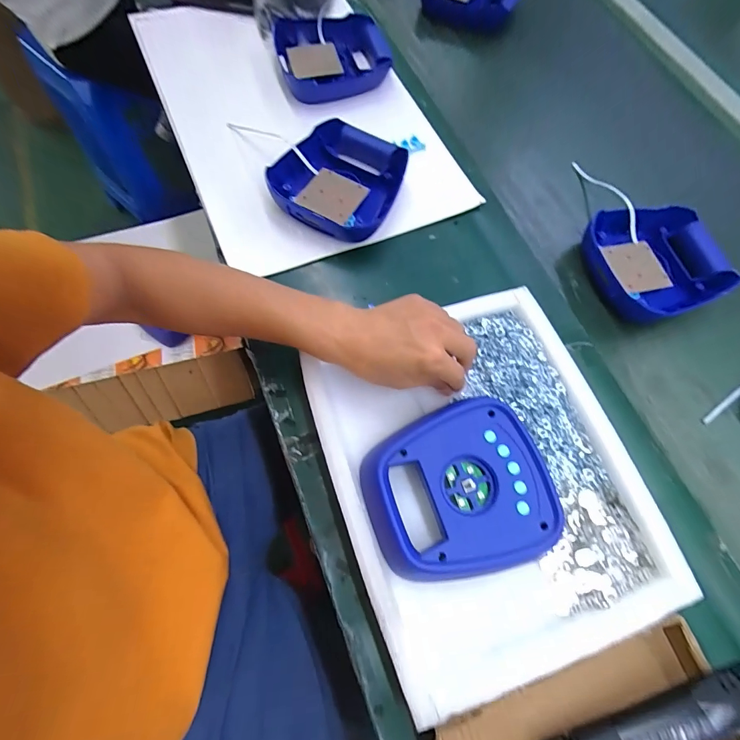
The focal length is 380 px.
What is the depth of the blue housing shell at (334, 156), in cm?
53.9
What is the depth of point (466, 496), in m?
0.35
